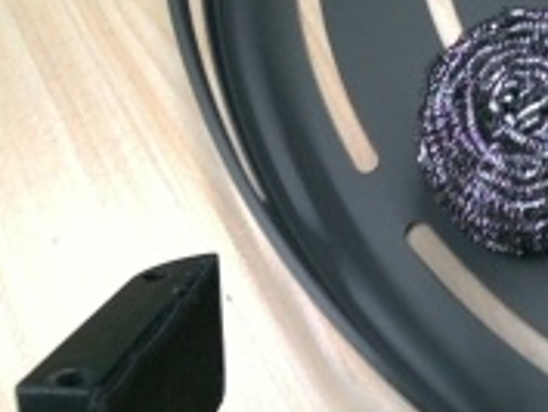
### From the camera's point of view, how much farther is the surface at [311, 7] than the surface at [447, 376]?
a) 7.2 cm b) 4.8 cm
b) 4.8 cm

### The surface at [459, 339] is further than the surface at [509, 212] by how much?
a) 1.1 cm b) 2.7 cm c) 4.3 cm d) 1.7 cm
b) 2.7 cm

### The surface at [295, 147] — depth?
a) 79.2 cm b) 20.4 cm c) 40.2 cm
b) 20.4 cm

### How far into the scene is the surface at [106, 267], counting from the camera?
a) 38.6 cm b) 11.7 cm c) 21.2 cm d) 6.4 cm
c) 21.2 cm

